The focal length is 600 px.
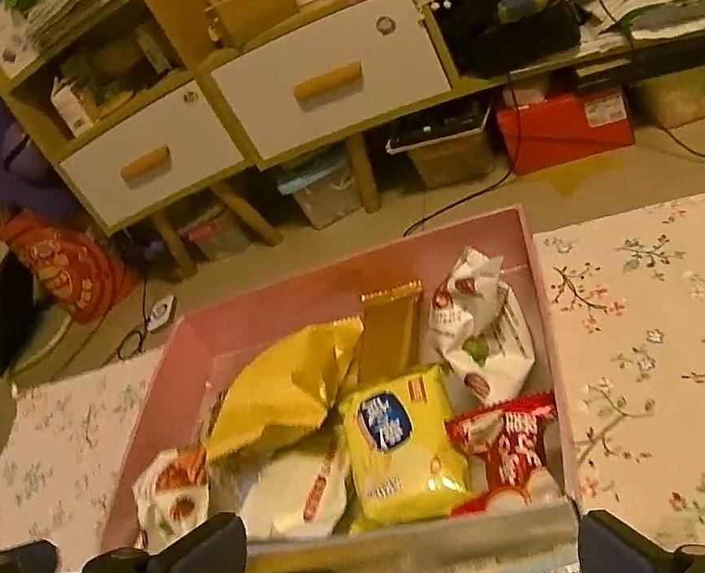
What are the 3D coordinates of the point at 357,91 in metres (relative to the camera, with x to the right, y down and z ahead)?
(0.004, -0.332, 0.987)

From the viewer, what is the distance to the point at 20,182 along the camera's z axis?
3.924 feet

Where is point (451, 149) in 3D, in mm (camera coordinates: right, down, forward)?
(174, -253, 1067)

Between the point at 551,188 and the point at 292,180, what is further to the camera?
the point at 292,180

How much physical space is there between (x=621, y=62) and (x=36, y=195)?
47.27 inches

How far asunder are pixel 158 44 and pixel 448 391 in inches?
41.66

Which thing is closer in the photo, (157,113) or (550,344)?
(550,344)

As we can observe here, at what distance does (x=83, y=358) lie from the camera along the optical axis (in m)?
1.330

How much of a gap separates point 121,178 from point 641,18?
98.1cm

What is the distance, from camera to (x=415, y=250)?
14.60 inches

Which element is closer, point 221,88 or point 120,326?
point 221,88

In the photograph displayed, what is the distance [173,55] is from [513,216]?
3.219 ft

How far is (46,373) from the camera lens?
1.388 m

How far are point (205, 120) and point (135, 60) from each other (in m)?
0.259

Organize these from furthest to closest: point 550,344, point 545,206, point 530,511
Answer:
point 545,206 → point 550,344 → point 530,511

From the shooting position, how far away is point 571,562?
195mm

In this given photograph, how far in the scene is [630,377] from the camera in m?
0.274

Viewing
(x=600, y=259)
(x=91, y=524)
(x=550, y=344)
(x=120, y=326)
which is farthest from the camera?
(x=120, y=326)

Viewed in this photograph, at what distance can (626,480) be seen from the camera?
0.234m

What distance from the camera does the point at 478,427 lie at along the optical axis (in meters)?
0.254

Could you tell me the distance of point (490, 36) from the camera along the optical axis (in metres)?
0.880

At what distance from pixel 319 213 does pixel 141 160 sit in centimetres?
37.1

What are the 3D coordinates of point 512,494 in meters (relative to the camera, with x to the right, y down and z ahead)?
(0.063, 0.081, 0.220)
